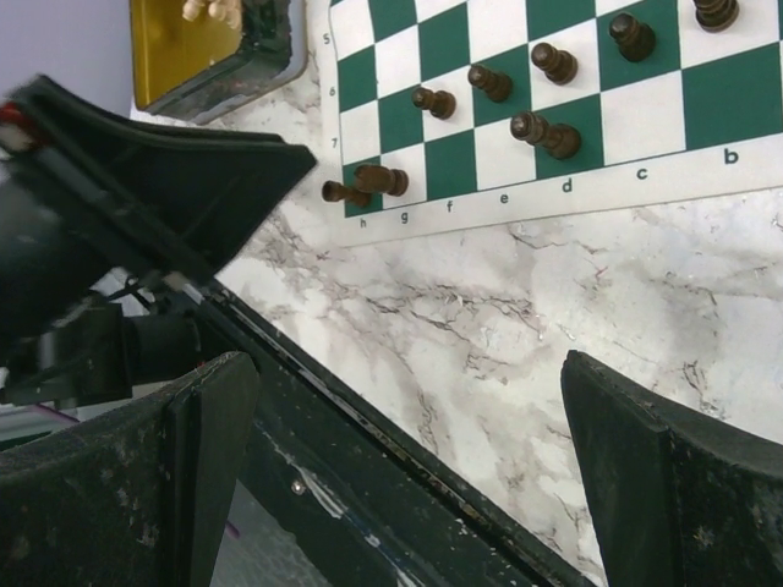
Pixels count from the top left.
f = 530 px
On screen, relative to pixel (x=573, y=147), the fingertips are lower.
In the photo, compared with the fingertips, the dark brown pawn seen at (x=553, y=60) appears higher.
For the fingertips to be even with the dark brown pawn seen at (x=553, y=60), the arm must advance 17.1 centimeters.
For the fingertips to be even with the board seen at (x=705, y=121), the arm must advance 12.6 centimeters.
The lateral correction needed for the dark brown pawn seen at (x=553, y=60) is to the right.
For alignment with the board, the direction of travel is right.
